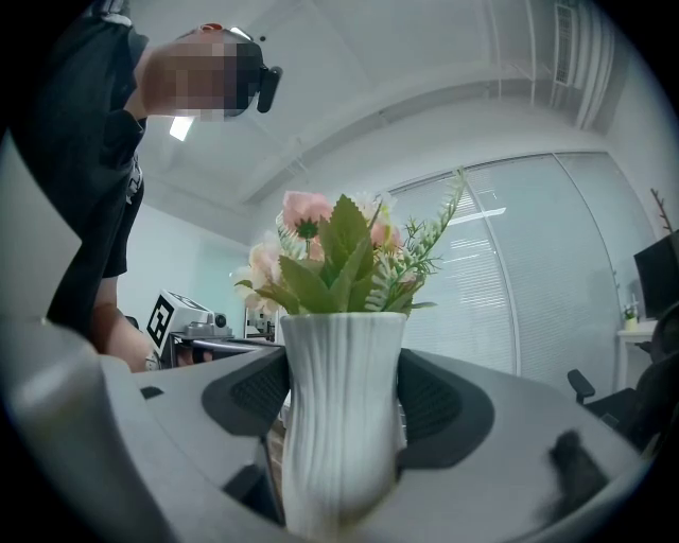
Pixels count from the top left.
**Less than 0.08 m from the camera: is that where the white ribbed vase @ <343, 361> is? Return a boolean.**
true

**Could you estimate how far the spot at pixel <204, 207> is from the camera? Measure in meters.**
2.16

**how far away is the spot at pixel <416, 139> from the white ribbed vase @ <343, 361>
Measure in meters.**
2.25

